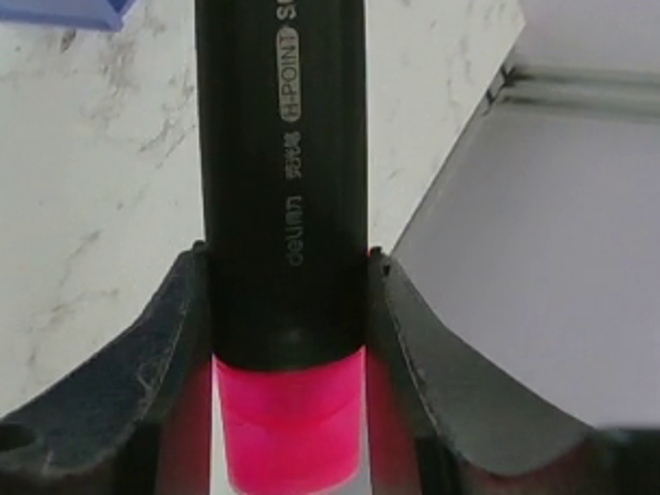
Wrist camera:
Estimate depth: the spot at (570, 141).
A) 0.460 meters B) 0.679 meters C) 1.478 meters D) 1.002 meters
B)
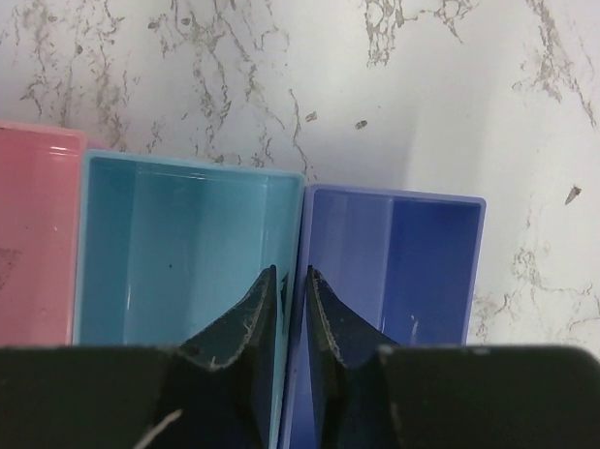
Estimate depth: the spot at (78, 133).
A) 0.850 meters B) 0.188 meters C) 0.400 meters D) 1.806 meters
B)
